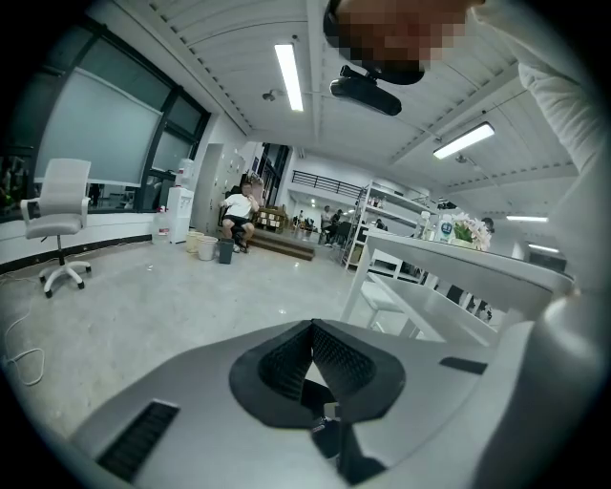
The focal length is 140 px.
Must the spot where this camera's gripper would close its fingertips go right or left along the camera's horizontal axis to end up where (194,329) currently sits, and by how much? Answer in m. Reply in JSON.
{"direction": "left", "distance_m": 0.681}

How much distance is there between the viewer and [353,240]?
2982mm

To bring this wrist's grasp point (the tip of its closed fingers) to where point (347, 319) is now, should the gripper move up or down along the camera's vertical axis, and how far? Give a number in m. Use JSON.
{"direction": "down", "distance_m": 0.380}

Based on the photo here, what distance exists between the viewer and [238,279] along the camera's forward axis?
1423mm

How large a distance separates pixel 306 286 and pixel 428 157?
11.917ft

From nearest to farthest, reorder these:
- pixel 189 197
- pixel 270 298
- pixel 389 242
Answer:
1. pixel 389 242
2. pixel 270 298
3. pixel 189 197

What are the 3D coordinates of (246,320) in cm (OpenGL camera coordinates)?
(-43.1, -50.6, -89.6)

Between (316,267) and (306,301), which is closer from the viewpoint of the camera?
(306,301)

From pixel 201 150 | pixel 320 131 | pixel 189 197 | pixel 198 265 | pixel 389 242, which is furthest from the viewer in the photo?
pixel 320 131

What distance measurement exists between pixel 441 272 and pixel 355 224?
10.608ft

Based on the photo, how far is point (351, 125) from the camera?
228.3 centimetres

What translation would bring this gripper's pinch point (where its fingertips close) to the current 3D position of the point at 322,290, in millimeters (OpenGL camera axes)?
(158, -473, -1610)

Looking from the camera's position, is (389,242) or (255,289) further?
(255,289)

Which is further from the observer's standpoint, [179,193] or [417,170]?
[417,170]

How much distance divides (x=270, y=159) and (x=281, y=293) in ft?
18.63

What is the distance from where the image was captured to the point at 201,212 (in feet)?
7.43

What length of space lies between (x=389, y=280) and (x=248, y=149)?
462.4 cm

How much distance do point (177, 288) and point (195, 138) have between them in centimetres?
289.2

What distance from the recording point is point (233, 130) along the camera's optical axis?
2583mm

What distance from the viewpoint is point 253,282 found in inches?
57.63

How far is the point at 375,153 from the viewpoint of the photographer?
117.98 inches

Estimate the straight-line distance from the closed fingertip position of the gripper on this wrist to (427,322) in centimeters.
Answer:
40.0

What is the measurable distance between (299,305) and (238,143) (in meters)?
3.98

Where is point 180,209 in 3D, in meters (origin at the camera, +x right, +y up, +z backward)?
(-1.913, 0.576, -1.699)

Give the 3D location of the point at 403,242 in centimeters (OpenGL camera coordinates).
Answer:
(27.6, 1.7, -37.6)

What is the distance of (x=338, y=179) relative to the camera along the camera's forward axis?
512.8 cm

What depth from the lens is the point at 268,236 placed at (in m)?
3.32
